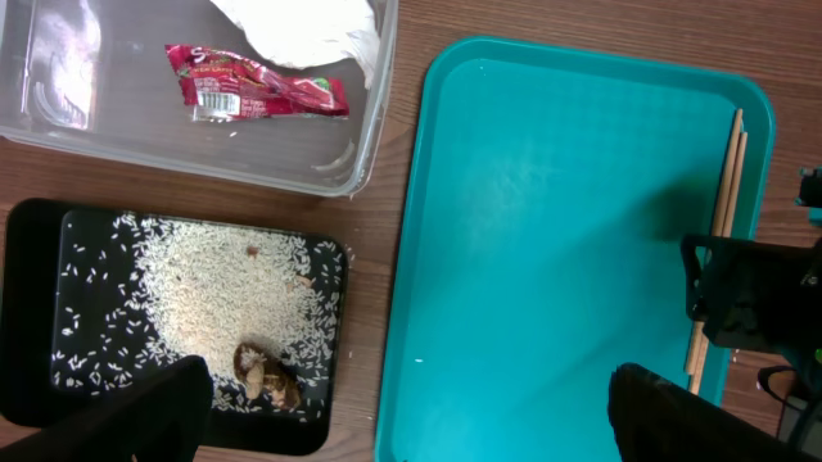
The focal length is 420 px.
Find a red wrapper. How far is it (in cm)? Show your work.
Position in the image: (258, 93)
Edge pixels: (178, 81), (344, 89)
Apparent span = √((344 − 178)² + (89 − 81)²) = 166 px
Actual span ≈ 13.0 cm
Distance = focal length × actual span / apparent span = 420 × 13.0 / 166 = 32.9 cm
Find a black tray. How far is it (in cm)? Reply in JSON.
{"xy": [39, 258], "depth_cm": 35.0}
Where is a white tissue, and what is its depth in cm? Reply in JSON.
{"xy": [310, 30], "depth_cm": 31.7}
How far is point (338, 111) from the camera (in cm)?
33.7
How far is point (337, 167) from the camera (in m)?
0.361
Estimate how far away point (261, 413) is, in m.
0.379
